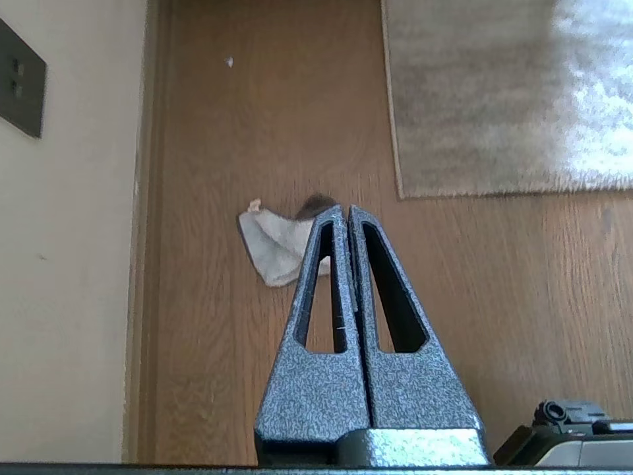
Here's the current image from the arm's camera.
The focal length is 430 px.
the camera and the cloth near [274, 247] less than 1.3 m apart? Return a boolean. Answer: true
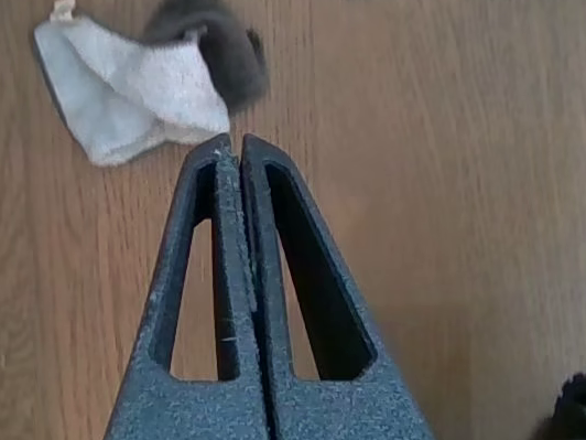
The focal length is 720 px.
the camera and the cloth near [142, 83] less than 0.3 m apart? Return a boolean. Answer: false
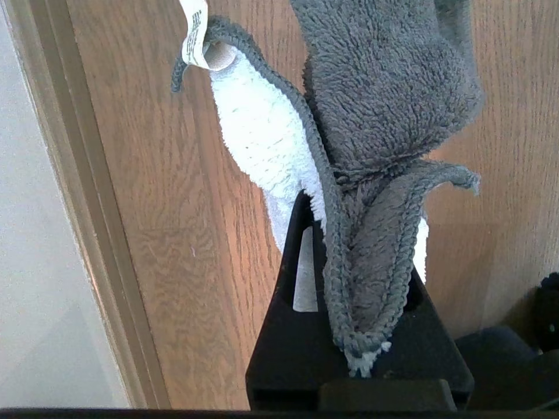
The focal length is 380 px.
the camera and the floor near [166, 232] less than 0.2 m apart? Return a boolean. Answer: false
